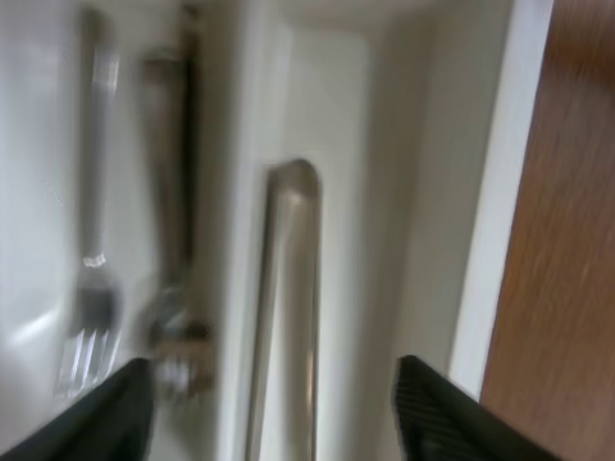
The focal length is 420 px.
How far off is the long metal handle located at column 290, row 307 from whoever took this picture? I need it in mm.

Depth: 221mm.

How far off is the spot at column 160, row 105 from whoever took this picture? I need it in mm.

Depth: 196mm.

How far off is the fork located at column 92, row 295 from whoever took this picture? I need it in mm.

Depth: 208mm.

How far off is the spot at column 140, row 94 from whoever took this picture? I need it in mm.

Depth: 194mm.

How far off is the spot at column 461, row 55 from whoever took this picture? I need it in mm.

Depth: 196mm.

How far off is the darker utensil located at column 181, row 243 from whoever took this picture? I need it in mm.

Depth: 207mm.

